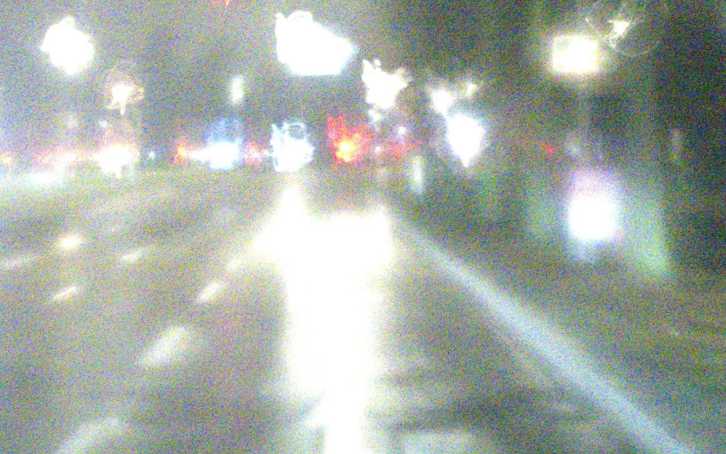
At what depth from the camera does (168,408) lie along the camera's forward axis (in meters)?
11.5

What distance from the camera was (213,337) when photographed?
52.3 feet

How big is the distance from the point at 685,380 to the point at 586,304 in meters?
5.55

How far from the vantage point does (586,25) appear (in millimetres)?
23217

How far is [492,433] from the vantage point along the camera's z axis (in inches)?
416

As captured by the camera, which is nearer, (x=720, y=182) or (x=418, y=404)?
(x=418, y=404)

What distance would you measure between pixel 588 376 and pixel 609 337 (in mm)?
1420

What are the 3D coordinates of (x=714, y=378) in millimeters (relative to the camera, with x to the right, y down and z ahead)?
(2246, 961, 12209)

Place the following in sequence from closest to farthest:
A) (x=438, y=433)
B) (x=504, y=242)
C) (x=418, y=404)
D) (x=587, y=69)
(x=438, y=433)
(x=418, y=404)
(x=587, y=69)
(x=504, y=242)

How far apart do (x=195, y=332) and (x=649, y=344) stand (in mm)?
4180

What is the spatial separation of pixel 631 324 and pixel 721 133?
1066 inches

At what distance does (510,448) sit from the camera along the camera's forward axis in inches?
399

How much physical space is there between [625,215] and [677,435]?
44.8ft

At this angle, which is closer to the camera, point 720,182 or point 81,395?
point 81,395

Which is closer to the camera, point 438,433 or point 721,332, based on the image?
point 438,433

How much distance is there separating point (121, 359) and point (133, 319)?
313 cm

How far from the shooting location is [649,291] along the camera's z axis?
18.5m

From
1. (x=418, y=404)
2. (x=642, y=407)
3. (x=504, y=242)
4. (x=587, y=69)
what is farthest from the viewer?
(x=504, y=242)

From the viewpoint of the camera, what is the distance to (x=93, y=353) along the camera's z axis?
49.9 ft

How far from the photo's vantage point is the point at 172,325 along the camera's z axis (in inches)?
685

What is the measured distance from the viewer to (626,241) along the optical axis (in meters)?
23.3

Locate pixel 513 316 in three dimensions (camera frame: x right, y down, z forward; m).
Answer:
(1.45, 0.85, 18.31)

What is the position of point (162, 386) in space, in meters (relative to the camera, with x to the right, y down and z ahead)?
(-1.33, 1.05, 12.61)
